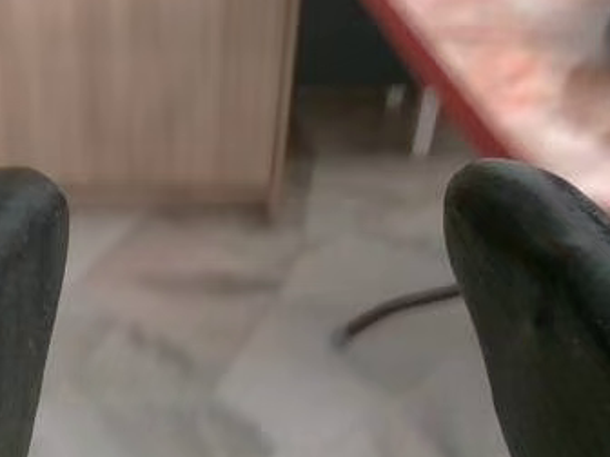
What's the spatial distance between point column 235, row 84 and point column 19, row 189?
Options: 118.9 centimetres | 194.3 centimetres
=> 118.9 centimetres
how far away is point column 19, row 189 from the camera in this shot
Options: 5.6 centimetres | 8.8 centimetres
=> 8.8 centimetres
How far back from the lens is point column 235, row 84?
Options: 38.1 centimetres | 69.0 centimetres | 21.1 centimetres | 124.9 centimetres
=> 124.9 centimetres
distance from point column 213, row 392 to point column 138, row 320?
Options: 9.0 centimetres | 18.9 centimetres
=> 18.9 centimetres
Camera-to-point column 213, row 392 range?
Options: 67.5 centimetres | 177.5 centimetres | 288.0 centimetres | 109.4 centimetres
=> 109.4 centimetres
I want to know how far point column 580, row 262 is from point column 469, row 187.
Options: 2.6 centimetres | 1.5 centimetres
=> 2.6 centimetres
